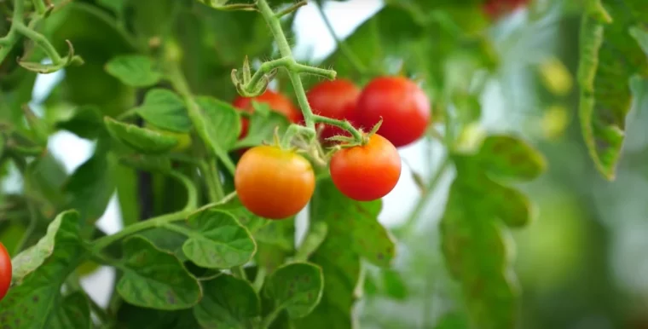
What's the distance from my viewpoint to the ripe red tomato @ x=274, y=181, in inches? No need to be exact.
15 in

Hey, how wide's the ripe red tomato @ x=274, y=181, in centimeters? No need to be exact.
3 cm

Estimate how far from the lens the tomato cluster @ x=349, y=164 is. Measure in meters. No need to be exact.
0.39 m

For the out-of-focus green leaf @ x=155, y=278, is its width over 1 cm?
yes

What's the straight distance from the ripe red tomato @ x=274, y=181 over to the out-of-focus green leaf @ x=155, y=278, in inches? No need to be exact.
4 in

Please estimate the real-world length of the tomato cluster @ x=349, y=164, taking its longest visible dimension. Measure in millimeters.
78 mm

